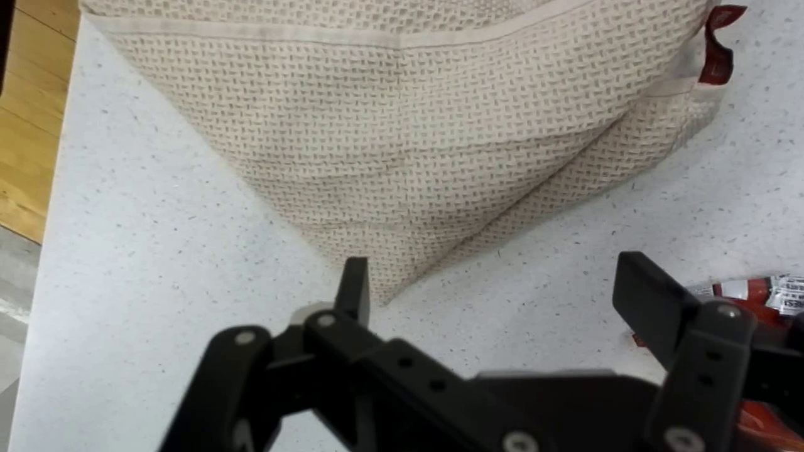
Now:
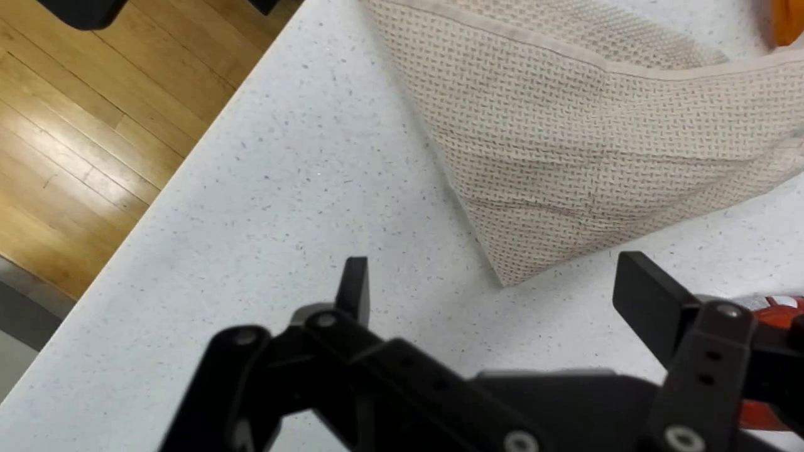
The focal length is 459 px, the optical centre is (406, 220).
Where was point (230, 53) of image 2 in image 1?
hidden
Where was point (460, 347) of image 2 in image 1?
hidden
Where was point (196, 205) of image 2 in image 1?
[73, 260]
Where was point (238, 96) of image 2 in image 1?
[61, 153]
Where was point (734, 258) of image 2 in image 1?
[664, 238]
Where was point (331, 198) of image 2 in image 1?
[184, 236]
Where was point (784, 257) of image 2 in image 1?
[737, 229]
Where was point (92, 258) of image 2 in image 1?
hidden
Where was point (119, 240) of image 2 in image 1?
hidden
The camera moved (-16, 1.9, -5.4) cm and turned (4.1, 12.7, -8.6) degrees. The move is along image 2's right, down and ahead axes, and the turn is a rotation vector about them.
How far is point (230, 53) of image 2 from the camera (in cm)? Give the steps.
In image 1: hidden, so can't triangulate
Estimated depth ~ 108.8 cm
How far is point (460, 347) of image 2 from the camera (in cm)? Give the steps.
In image 1: hidden, so can't triangulate
Estimated depth ~ 36.5 cm
